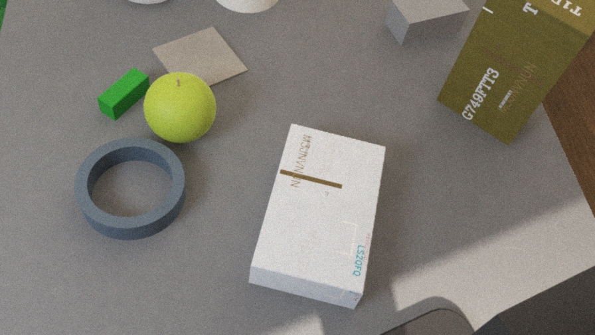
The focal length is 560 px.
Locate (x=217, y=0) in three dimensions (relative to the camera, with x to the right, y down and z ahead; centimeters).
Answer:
(-9.9, -20.6, 68.8)

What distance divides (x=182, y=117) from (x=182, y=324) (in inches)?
7.33

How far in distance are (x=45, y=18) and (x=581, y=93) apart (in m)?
0.898

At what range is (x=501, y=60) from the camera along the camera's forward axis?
555mm

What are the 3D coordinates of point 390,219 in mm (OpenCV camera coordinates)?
(91, 51, 549)

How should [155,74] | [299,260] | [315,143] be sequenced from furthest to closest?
[155,74]
[315,143]
[299,260]

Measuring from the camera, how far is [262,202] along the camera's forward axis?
0.542 metres

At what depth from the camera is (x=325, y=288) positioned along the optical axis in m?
0.469

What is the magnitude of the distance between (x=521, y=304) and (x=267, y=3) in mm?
552

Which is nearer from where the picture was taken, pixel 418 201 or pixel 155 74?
pixel 418 201

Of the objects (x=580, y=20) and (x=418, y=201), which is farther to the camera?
(x=418, y=201)

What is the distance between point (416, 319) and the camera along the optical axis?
0.486 metres

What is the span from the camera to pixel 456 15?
0.683 meters

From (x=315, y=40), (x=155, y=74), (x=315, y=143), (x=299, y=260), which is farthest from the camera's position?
(x=315, y=40)

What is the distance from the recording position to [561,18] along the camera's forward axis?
49.1cm

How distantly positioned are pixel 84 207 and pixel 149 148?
82 mm

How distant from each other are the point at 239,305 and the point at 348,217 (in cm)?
12.3

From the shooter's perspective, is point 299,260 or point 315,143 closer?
point 299,260

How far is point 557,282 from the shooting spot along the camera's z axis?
0.533 meters

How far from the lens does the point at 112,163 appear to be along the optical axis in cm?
53.9

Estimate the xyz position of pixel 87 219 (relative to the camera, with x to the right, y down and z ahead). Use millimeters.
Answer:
(-188, 46, 497)

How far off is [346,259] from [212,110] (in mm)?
195

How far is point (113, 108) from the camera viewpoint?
1.828 ft
